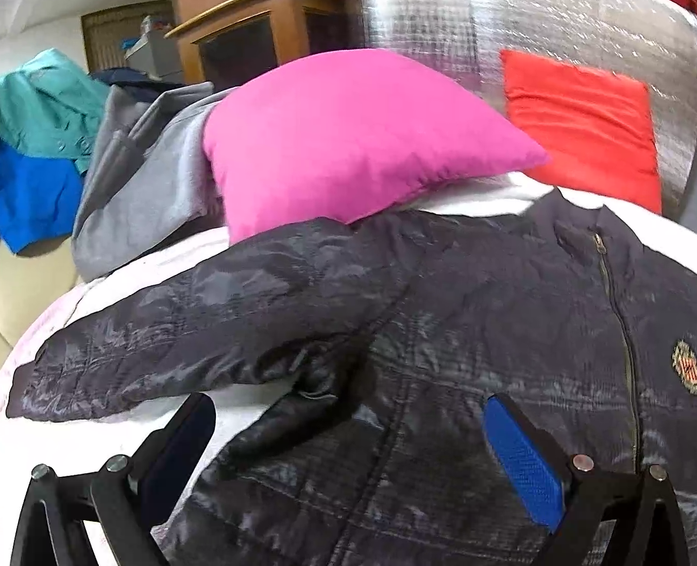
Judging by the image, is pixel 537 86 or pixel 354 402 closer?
pixel 354 402

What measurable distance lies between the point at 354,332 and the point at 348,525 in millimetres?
118

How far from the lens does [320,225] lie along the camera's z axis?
30.2 centimetres

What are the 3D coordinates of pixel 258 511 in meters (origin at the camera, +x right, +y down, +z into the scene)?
(-0.046, 0.116, 0.126)

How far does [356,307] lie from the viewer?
0.704 ft

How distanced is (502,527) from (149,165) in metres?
0.62

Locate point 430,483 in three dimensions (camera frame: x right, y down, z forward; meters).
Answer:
(0.043, 0.102, 0.134)

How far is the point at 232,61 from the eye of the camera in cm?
66.1

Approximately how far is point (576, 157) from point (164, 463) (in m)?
0.70

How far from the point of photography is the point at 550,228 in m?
0.29

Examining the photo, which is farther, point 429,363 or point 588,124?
point 588,124

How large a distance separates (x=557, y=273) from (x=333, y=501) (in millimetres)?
253

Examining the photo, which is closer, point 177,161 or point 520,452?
point 520,452

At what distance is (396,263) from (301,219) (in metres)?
0.11

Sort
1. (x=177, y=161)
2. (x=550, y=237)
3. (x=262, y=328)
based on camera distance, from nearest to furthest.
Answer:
(x=262, y=328) < (x=550, y=237) < (x=177, y=161)

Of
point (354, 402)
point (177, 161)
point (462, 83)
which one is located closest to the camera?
point (354, 402)

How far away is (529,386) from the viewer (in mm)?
165

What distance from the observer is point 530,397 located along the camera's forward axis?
0.523 feet

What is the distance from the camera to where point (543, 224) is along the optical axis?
0.30 m

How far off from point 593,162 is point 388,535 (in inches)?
26.75

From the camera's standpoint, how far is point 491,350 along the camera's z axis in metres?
0.19

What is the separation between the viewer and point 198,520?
0.12 m

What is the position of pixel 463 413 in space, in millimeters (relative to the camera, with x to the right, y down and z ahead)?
(66, 74, 162)
